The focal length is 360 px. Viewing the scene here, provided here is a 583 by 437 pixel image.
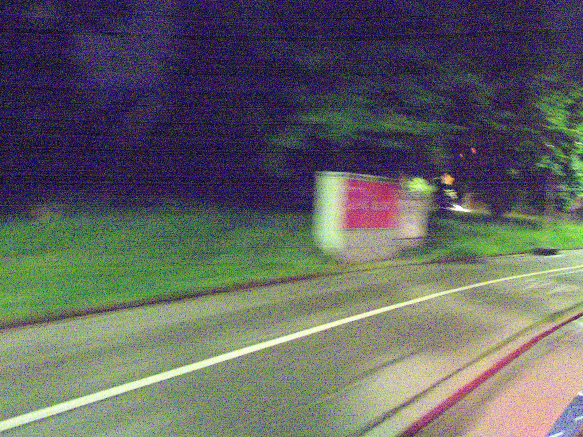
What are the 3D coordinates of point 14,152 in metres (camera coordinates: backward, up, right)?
(-12.29, 2.15, -9.25)

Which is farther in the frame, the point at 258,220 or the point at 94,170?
the point at 94,170

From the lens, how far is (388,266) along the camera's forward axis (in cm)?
788

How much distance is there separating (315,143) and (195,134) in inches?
234

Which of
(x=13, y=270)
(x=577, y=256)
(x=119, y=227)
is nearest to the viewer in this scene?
(x=13, y=270)

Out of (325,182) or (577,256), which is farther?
(577,256)

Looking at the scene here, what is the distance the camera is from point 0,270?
443cm

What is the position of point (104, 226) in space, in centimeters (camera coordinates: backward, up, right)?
(-641, -13, -328)

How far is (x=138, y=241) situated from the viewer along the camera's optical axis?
19.9ft

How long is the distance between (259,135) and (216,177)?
9135 mm

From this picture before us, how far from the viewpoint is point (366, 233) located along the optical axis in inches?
322

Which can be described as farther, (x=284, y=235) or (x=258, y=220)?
(x=258, y=220)

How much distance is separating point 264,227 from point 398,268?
10.3 feet

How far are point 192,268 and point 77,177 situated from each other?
11.3 m

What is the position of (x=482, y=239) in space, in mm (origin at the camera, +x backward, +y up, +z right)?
(-11731, -661, 6285)

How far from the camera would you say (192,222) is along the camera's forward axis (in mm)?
7527

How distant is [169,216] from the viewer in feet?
25.9

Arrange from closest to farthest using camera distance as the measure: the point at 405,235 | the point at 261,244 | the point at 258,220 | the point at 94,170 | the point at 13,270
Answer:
the point at 13,270
the point at 261,244
the point at 405,235
the point at 258,220
the point at 94,170

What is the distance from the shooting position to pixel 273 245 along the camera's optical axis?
7.30 metres

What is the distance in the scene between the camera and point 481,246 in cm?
1047

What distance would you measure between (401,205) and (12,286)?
25.1ft

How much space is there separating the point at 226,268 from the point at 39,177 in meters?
10.3

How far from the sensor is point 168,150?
16610mm
